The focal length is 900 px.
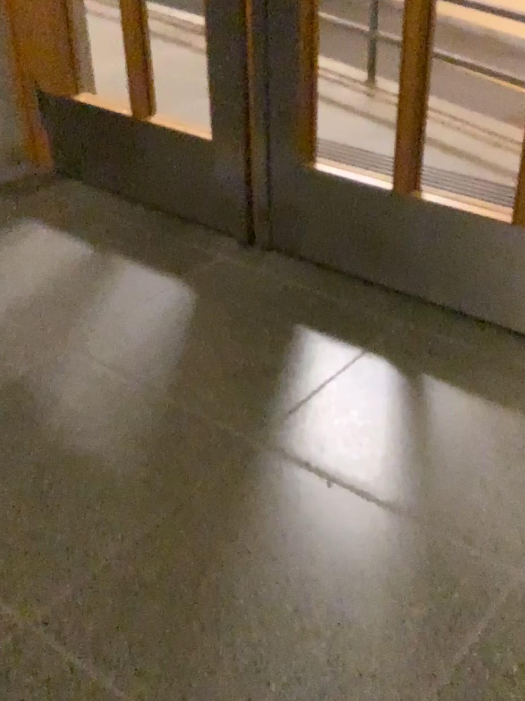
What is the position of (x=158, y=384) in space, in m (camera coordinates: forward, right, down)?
(2.36, -0.27, 0.09)

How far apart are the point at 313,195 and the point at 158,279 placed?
0.55 meters

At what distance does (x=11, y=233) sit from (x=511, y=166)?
1.95 meters

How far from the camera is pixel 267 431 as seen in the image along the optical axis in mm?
2184

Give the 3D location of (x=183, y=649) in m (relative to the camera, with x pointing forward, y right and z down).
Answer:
(1.66, -0.14, 0.55)

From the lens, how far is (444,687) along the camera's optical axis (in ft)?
5.14

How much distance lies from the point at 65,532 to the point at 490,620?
0.89m

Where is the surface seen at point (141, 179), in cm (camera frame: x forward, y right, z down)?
(322, -43, -61)

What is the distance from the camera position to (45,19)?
10.5ft

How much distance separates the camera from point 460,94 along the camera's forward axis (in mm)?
3821

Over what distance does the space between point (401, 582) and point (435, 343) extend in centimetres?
88

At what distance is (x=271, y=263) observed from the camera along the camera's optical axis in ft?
9.52

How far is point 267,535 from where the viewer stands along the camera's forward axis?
1892mm

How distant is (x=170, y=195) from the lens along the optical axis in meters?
3.16

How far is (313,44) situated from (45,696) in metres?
1.86

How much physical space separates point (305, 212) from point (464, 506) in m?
1.21

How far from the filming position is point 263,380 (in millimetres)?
2357

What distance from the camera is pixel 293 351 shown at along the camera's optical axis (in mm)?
2466
